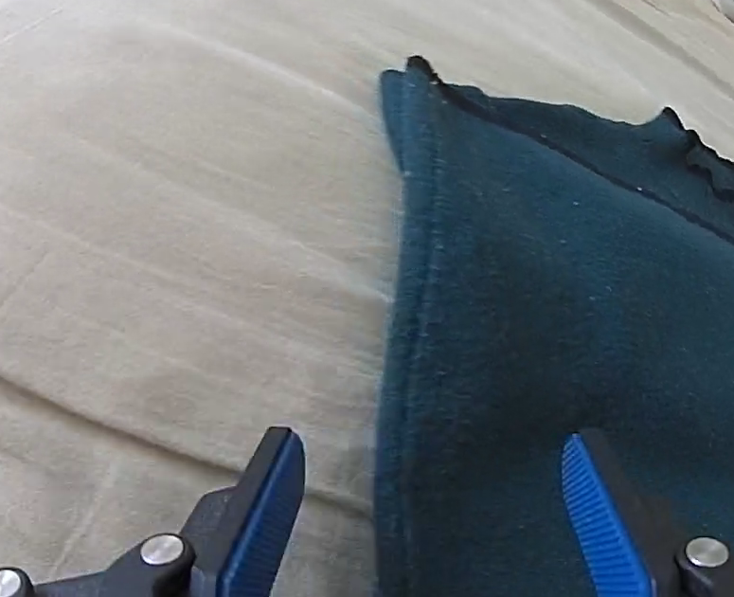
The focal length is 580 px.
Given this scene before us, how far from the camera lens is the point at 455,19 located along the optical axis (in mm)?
328

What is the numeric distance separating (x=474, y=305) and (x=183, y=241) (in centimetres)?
9.2

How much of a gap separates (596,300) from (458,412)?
0.274 feet

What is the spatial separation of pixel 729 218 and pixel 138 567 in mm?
384

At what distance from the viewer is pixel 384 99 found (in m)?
0.241

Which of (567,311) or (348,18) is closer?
(567,311)

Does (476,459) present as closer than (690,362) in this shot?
Yes

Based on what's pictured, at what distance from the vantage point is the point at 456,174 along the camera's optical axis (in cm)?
21.5

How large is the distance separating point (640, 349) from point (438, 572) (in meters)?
0.123

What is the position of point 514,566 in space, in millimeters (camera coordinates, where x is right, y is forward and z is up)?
(39, 144, -74)

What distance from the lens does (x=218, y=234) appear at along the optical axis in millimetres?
170

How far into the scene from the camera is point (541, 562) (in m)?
0.148

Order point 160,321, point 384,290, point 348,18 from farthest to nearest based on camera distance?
point 348,18 > point 384,290 > point 160,321

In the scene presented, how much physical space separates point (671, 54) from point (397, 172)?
48.4cm

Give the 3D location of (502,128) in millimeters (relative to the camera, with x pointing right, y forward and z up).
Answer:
(64, 263, 81)

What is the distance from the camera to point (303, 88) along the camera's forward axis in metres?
0.226

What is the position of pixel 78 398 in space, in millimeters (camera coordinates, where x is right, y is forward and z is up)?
(-71, 127, -24)

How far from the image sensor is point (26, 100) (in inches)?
6.53

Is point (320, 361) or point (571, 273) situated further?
point (571, 273)

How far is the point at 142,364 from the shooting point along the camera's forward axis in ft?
0.458

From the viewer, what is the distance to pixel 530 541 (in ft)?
0.494

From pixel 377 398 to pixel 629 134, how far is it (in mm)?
252

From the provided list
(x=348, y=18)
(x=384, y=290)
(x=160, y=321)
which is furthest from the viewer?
(x=348, y=18)
